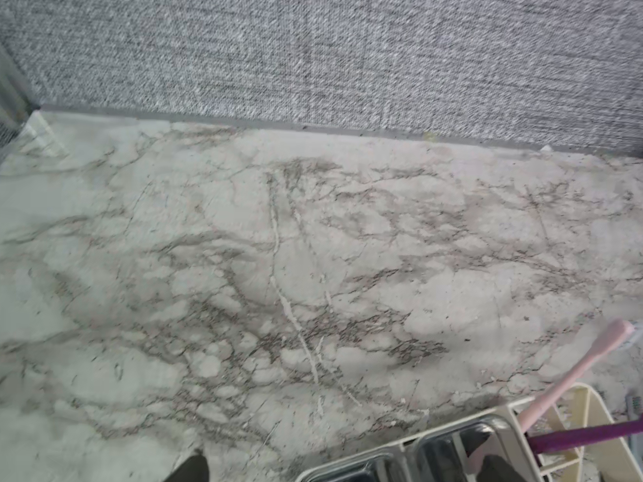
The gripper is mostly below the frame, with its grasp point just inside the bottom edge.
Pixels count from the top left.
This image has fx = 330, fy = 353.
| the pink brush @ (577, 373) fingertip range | 0.181 metres. |
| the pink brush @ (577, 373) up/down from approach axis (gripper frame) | Down 0.047 metres. |
